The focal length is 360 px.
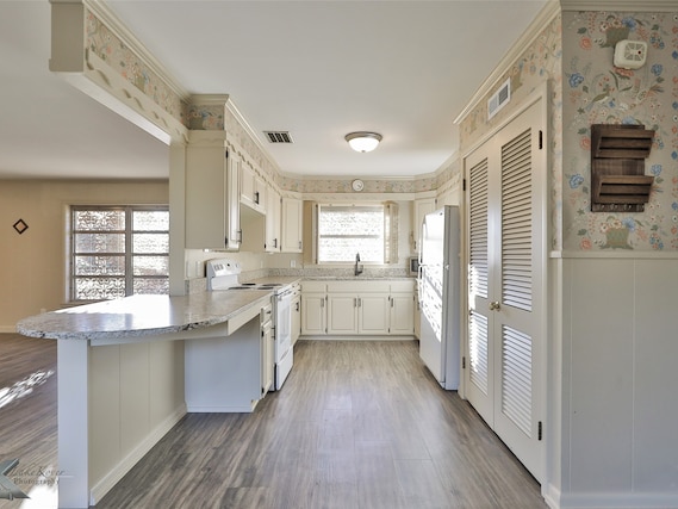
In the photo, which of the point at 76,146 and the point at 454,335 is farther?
the point at 76,146

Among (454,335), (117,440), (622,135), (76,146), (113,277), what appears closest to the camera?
(622,135)

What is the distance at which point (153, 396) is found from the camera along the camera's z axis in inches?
95.0

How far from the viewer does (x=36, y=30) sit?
6.77 ft

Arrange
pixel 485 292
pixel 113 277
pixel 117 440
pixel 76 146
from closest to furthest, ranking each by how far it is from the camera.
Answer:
pixel 117 440, pixel 485 292, pixel 76 146, pixel 113 277

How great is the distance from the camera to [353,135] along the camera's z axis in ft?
11.7

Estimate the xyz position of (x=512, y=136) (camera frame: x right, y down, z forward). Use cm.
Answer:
(106, -72, 214)

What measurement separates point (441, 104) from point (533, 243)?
1532mm

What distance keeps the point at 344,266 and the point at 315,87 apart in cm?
328

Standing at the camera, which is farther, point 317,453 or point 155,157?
point 155,157

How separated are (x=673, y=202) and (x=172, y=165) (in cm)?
320

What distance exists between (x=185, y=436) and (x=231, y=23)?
257 cm

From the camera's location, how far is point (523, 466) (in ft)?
6.64

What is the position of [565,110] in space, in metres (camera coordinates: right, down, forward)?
(1.11, -0.70, 1.70)

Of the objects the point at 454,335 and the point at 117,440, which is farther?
the point at 454,335

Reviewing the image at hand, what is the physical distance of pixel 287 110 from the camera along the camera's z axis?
3068 mm

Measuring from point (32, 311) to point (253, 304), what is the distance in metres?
5.49

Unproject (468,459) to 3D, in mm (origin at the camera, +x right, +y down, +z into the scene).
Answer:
(787, 1236, 2128)

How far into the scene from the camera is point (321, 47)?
83.9 inches

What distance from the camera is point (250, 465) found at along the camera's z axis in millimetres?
2122

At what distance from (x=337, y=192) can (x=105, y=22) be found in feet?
12.4

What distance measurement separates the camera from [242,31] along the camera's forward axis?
6.61 feet

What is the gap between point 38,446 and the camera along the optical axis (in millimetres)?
2398
